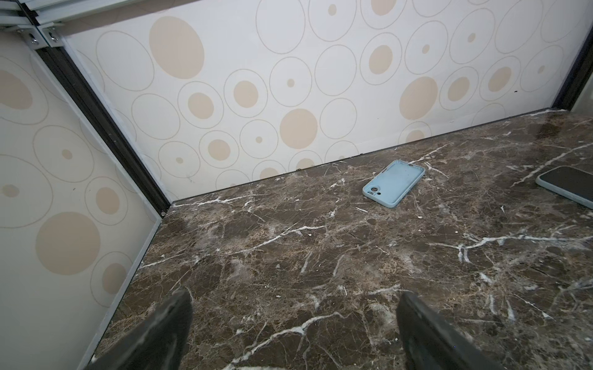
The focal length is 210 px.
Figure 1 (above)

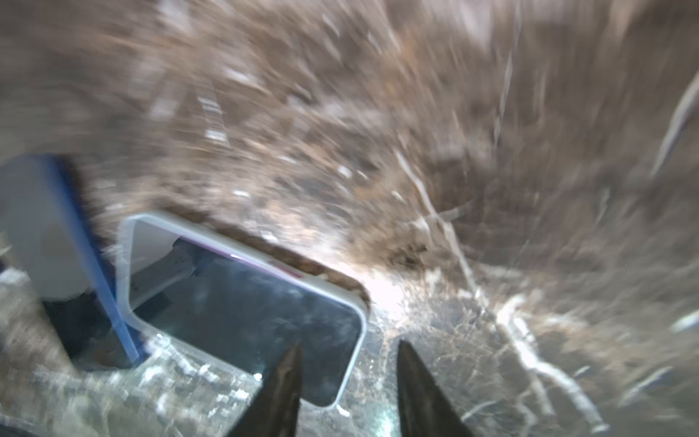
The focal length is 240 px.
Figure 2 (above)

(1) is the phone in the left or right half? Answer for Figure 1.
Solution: right
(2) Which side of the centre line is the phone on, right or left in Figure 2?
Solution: left
